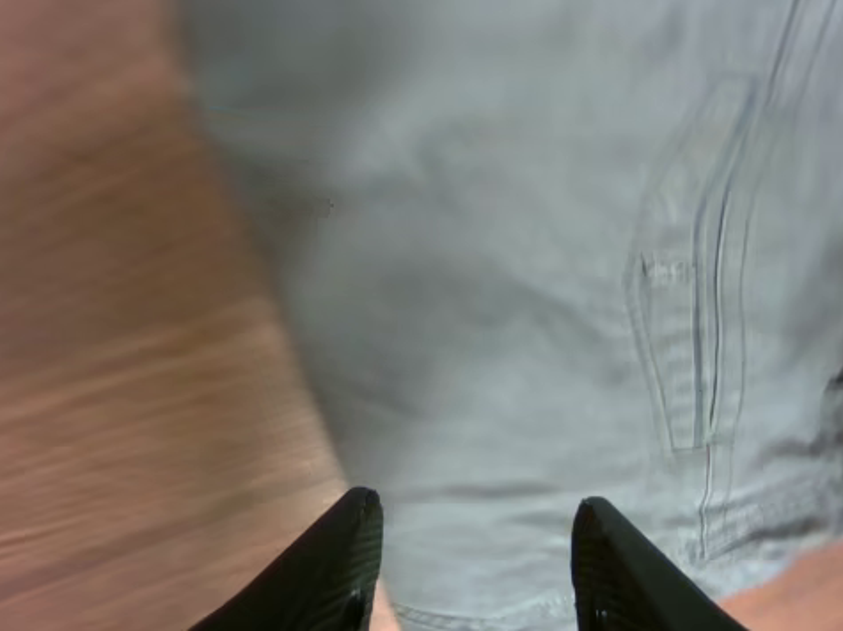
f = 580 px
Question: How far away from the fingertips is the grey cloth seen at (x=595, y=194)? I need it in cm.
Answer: 14.1

